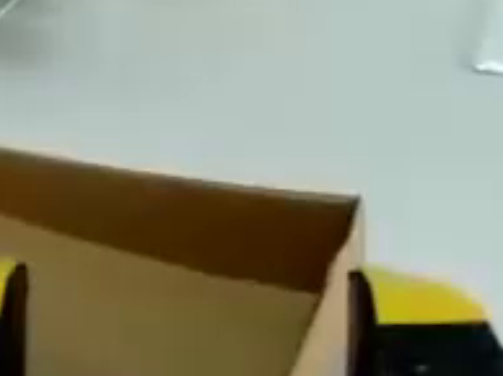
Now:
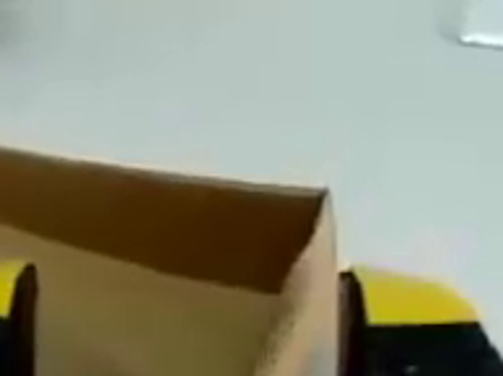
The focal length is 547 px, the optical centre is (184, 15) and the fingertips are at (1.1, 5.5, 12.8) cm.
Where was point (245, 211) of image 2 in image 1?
[285, 217]
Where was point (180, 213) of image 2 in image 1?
[218, 219]
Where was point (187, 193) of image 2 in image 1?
[230, 200]
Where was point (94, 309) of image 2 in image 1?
[135, 310]
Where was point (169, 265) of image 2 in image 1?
[212, 267]
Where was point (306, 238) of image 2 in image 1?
[341, 241]
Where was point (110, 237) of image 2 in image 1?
[151, 241]
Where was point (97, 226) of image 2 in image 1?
[138, 231]
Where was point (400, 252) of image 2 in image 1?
[414, 260]
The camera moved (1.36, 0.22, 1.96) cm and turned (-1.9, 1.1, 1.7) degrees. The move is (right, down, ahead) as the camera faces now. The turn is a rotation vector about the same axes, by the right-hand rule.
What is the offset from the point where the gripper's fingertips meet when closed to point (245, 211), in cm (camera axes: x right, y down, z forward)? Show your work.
Same point in image 1: (285, 217)
Lens distortion: too large to triangulate
Estimated depth ≈ 14.8 cm
Right of the camera ≈ 1.7 cm
Down from the camera ≈ 5.6 cm
Offset = (right, down, depth) − fingertips = (1.7, 5.6, 14.8) − (1.1, 5.5, 12.8) = (0.6, 0.1, 2.0) cm
Between the fingers? no
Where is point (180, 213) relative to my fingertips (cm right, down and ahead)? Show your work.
Same point in image 1: (218, 219)
Lens distortion: too large to triangulate
Estimated depth ≈ 16.3 cm
Right of the camera ≈ -0.1 cm
Down from the camera ≈ 6.2 cm
Offset = (right, down, depth) − fingertips = (-0.1, 6.2, 16.3) − (1.1, 5.5, 12.8) = (-1.2, 0.7, 3.5) cm
Between the fingers? no
